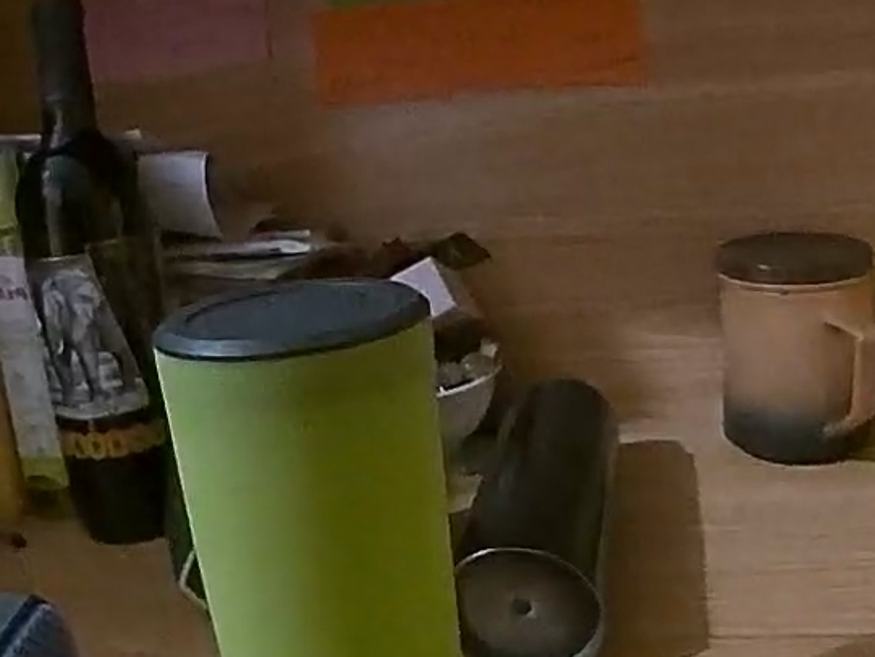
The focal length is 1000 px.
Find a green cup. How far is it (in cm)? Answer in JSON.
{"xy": [296, 387], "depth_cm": 20.6}
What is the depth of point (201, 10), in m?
0.629
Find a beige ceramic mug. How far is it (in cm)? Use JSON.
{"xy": [799, 293], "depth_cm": 50.7}
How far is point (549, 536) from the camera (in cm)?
37.6
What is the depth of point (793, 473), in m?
0.535
